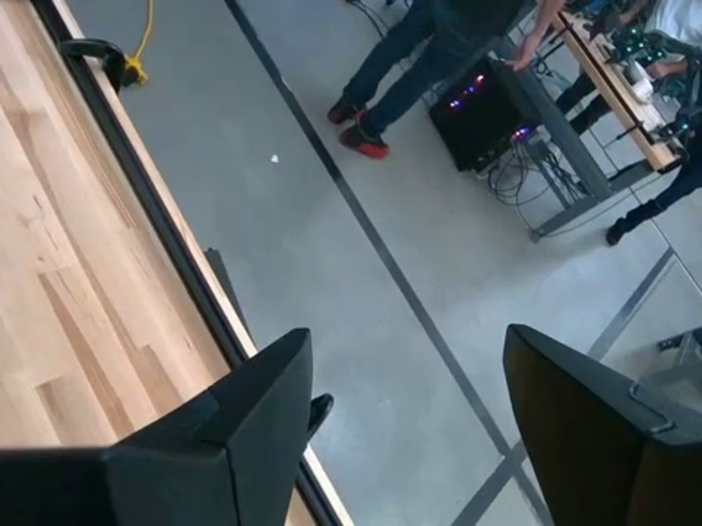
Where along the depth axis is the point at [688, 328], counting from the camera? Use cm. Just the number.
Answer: 369
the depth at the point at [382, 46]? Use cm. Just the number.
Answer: 198
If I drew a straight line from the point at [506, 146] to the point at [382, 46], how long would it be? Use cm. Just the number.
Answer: 110
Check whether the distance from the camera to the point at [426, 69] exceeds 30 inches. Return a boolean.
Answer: True
